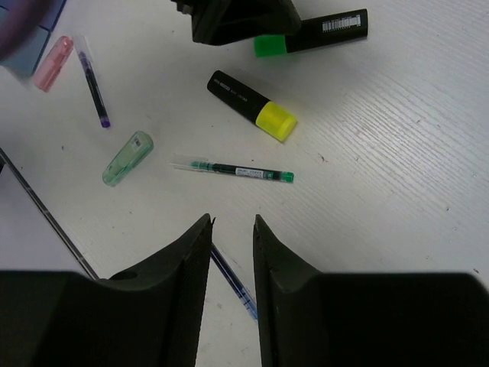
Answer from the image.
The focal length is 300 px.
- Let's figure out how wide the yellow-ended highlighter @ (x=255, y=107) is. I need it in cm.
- Side to side, the width of the yellow-ended highlighter @ (x=255, y=107) is about 3 centimetres.
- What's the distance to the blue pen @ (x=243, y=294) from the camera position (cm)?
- The blue pen @ (x=243, y=294) has a depth from the camera of 31 centimetres.
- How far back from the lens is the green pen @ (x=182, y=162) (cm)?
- The range from the camera to the green pen @ (x=182, y=162) is 34 centimetres.
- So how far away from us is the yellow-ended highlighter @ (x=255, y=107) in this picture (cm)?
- The camera depth at the yellow-ended highlighter @ (x=255, y=107) is 29 centimetres.
